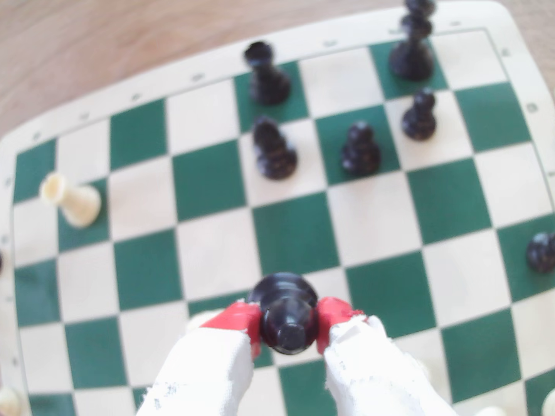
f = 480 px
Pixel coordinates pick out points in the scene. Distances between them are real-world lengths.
Between the spot at pixel (85, 119) and the spot at pixel (278, 215), the distance is 133 millimeters.
The real-world distance between the spot at pixel (149, 46) and the spot at pixel (229, 184) is approximately 110 millimeters.
The distance of the spot at pixel (447, 88) from the spot at pixel (513, 237) is about 84 millimeters.
The spot at pixel (278, 215) is at a depth of 222 millimeters.
